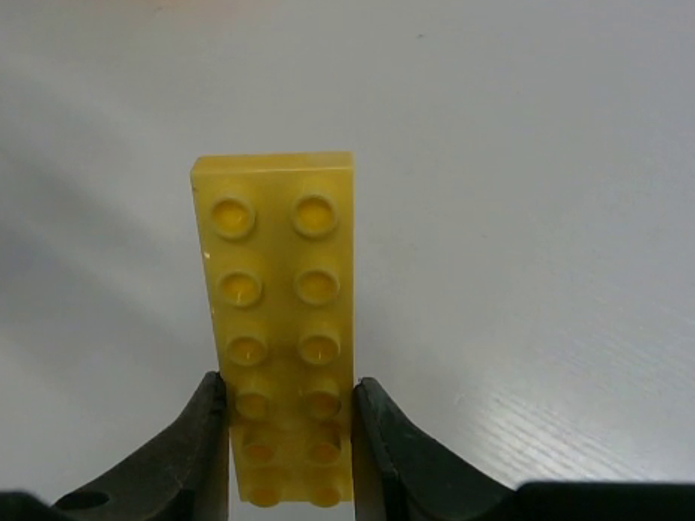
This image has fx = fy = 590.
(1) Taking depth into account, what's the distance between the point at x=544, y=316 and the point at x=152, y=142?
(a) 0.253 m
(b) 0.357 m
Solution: (a)
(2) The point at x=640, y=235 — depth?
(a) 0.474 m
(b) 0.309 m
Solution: (b)
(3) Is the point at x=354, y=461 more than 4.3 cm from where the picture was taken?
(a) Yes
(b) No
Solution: (a)
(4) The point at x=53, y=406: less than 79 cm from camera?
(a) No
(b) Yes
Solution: (b)
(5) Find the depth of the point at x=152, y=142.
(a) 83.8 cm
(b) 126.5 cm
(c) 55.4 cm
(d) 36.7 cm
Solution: (d)
